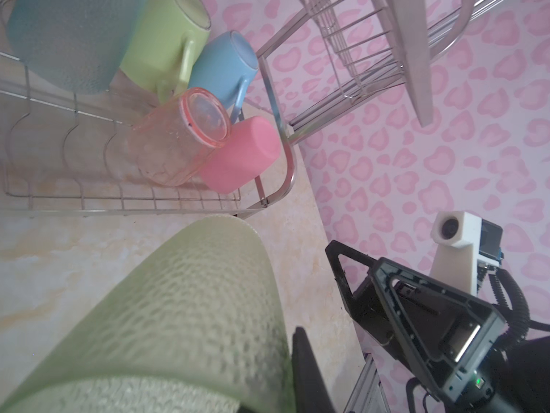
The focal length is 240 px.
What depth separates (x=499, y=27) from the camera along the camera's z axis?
0.554 meters

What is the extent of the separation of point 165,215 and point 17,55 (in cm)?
19.8

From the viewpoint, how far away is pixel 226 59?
0.327m

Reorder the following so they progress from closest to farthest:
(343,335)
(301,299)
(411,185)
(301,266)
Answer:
1. (301,299)
2. (301,266)
3. (343,335)
4. (411,185)

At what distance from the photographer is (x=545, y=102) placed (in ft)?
1.694

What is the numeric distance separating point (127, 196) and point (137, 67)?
146 mm

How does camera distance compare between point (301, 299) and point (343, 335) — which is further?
point (343, 335)

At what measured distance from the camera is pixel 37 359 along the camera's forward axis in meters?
0.211

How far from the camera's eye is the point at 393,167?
0.697m

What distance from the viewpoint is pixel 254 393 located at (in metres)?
0.062

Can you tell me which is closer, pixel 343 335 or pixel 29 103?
pixel 29 103

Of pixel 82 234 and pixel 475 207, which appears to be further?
pixel 475 207

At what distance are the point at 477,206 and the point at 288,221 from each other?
0.477 metres

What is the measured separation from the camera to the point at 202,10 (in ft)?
0.950

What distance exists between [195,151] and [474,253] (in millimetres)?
279

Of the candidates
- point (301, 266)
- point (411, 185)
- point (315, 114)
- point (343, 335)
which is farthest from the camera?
point (315, 114)

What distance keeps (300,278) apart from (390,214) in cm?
34.7

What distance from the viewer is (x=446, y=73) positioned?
0.616 meters

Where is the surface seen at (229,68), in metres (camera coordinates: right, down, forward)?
(-0.061, -0.176, 0.331)

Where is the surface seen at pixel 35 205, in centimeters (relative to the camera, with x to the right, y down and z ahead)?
(-22.9, -0.1, 24.2)

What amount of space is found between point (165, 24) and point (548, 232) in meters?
0.811

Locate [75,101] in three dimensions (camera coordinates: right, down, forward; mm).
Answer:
(-237, -117, 296)

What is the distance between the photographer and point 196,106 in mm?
252
